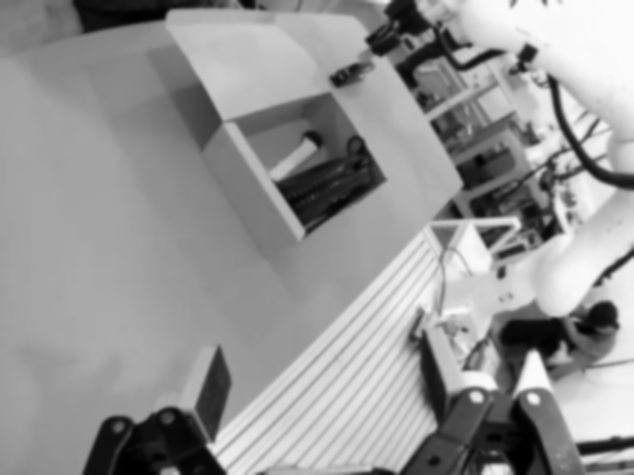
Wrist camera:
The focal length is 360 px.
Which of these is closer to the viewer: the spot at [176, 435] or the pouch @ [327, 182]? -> The spot at [176, 435].
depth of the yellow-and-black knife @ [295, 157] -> ~58.4 cm.
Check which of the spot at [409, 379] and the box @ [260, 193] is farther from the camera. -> The spot at [409, 379].
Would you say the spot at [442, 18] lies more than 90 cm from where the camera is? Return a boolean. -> False
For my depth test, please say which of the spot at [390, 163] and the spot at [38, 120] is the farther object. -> The spot at [390, 163].
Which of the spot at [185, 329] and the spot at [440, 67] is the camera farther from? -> The spot at [440, 67].
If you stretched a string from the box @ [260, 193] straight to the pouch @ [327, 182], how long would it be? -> ~10.1 cm.
